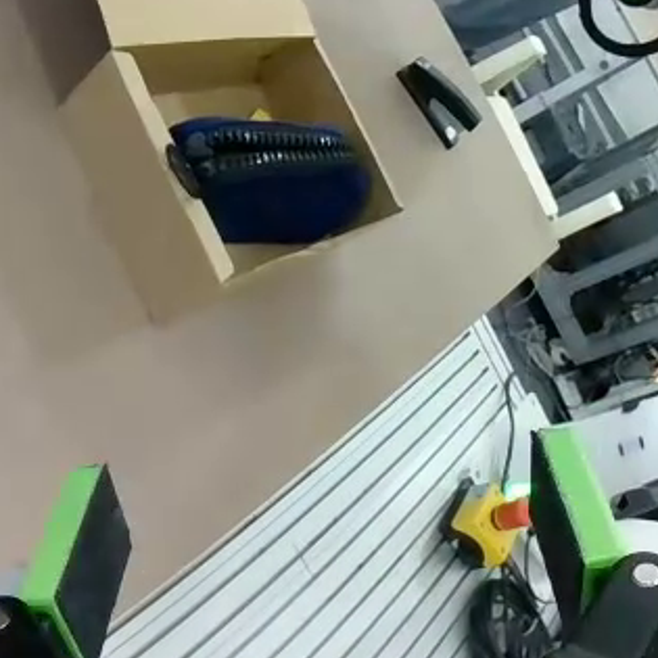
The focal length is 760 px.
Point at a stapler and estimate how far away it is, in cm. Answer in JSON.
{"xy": [439, 101], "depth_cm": 93.6}
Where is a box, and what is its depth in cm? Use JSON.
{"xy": [207, 19], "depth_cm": 58.0}
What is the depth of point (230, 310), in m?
0.605
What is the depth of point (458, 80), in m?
1.052
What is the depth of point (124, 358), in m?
0.517
